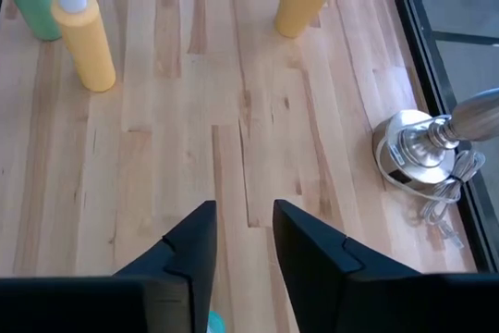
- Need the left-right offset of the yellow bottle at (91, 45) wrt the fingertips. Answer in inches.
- 6.5 in left to line up with the yellow bottle at (91, 45).
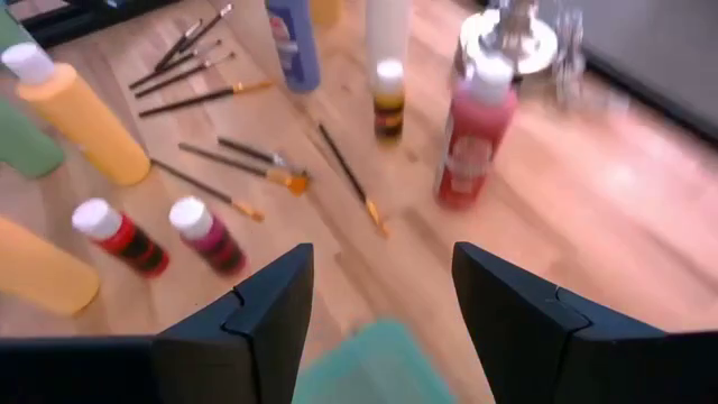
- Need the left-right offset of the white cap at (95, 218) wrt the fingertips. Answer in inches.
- 8.5 in left to line up with the white cap at (95, 218).
